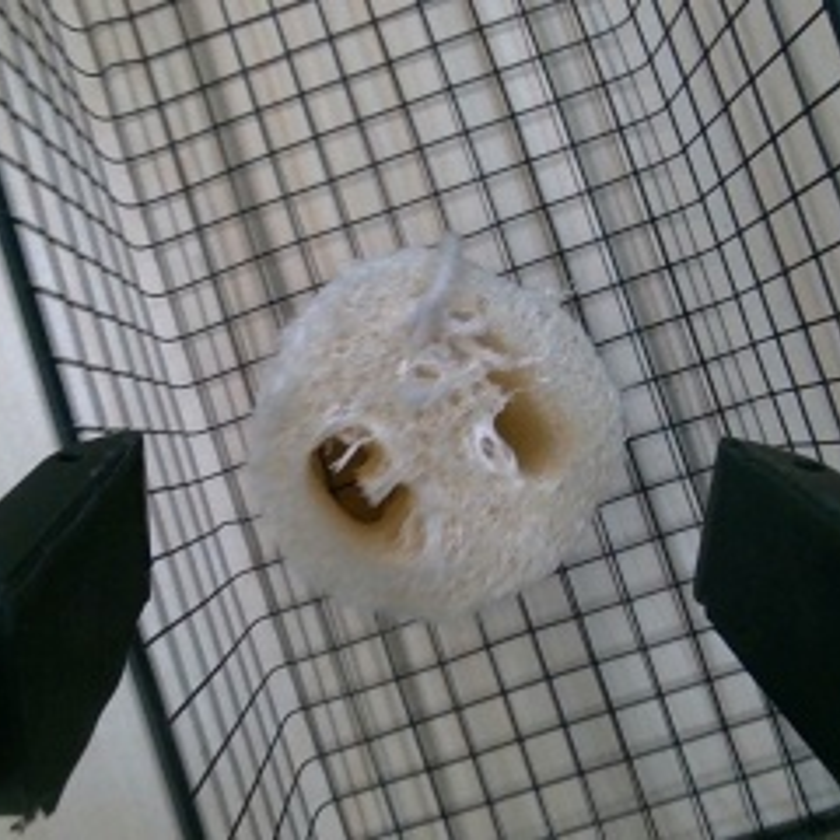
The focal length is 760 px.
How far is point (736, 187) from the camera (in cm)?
19.9
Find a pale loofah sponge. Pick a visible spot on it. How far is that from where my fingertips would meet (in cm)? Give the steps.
Where the fingertips would meet: pixel (409, 464), depth ≈ 11.2 cm
Pale loofah sponge: pixel (435, 446), depth ≈ 12.4 cm
Ahead = object depth - fingertip depth = 12.4 - 11.2 = 1.2 cm
Right of the fingertips ≈ 0.5 cm
Down from the fingertips ≈ -0.2 cm
Distance = sqrt(ahead^2 + right^2 + down^2) = sqrt(1.2^2 + 0.5^2 + (-0.2)^2) = 1.3 cm
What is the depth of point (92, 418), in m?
0.21
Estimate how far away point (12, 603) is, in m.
0.06
